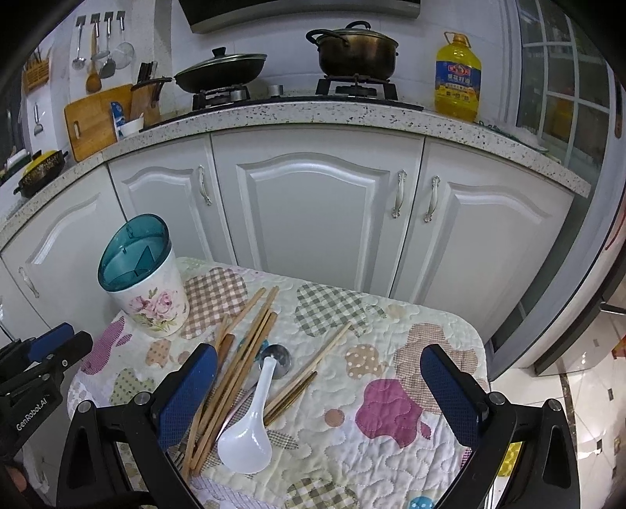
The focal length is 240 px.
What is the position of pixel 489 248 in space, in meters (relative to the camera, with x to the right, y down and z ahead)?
(0.426, -0.072, 0.477)

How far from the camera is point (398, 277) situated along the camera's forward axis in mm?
601

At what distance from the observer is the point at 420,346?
0.29 metres

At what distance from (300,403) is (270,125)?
0.47 m

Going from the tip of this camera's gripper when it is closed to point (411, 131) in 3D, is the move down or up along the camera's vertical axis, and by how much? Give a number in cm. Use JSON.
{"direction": "up", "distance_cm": 29.0}

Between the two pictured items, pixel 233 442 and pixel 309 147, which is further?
pixel 309 147

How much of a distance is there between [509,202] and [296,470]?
606 millimetres

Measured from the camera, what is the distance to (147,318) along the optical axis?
0.26 metres

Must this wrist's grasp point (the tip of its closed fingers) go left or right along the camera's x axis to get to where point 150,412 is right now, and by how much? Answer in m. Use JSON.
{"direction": "left", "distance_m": 0.056}

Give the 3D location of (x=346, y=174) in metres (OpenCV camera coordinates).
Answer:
(0.061, -0.206, 0.447)

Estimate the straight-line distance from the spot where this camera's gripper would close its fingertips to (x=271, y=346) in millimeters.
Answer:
161

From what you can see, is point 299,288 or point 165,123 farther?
point 165,123

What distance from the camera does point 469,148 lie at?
13.37 inches

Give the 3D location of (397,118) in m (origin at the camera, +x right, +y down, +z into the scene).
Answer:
(0.139, -0.271, 0.327)

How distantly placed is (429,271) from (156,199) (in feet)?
2.57

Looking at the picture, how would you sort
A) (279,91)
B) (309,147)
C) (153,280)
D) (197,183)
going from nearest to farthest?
1. (153,280)
2. (309,147)
3. (197,183)
4. (279,91)

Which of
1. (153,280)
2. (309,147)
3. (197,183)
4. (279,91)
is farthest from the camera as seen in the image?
(279,91)

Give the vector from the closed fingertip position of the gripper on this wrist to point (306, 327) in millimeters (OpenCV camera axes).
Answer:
(-13, 29, 187)

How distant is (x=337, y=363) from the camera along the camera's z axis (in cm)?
27.7

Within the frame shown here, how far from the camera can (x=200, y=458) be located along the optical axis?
18.0 centimetres

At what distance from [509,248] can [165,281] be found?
2.328 ft

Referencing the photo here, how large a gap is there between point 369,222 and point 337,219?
0.230 ft

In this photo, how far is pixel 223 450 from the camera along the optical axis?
0.585 ft

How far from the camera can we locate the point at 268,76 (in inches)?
28.47

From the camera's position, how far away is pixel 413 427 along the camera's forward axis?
209mm

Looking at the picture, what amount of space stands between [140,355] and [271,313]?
0.694ft
